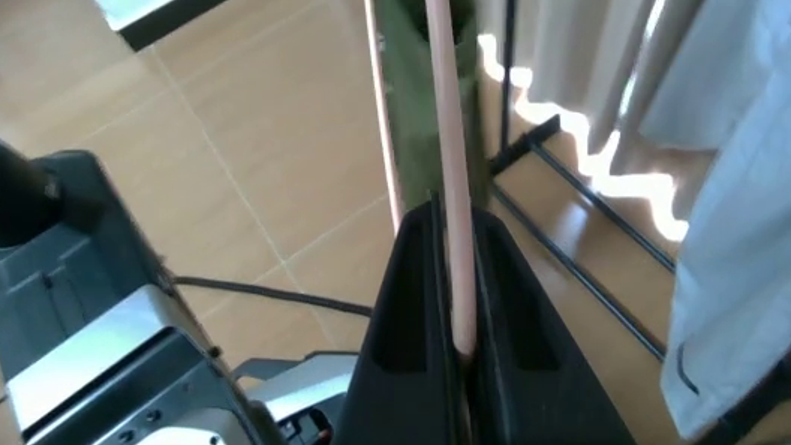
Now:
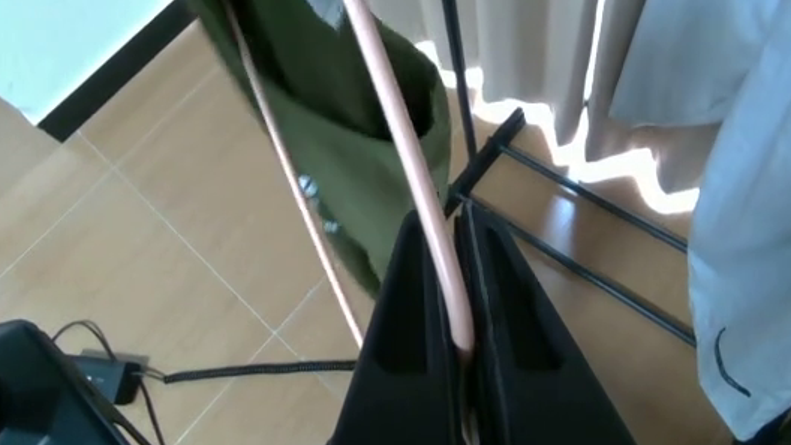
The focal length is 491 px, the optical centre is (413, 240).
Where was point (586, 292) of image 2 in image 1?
[577, 295]
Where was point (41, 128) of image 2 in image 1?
[120, 34]
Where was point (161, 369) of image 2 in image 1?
[173, 270]
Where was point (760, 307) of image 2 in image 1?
[718, 308]
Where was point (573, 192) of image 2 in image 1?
[589, 202]
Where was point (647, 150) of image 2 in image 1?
[669, 176]
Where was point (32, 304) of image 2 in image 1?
hidden
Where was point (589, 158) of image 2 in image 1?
[613, 172]
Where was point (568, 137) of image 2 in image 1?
[597, 148]
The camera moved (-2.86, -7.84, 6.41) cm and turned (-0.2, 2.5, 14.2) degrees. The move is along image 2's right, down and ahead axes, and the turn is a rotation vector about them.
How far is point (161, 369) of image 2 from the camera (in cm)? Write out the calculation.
Match in image 1: (173, 270)
Lens distortion: small
Corrected for the turn = (173, 270) rotated by (0.2, -2.5, -14.2) degrees = (161, 331)
Disparity in y = 331 - 369 = -38 px
Pixels from centre = 331 - 240 = 91 px
Depth = (focal length × move down - pixels from centre × move ahead) / disparity = (491 × (-7.84) - 91 × 6.41) / (-38) = (-3849.44 - 583.31) / (-38) = -4432.75 / (-38) = 116.7 cm
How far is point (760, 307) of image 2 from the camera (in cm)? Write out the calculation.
Match in image 1: (718, 308)
Lens distortion: small
Corrected for the turn = (718, 308) rotated by (0.2, -2.5, -14.2) degrees = (696, 232)
Disparity in y = 232 - 307 = -75 px
Pixels from centre = 232 - 240 = -8 px
Depth = (focal length × move down - pixels from centre × move ahead) / disparity = (491 × (-7.84) - (-8) × 6.41) / (-75) = (-3849.44 - (-51.28)) / (-75) = -3798.16 / (-75) = 50.6 cm
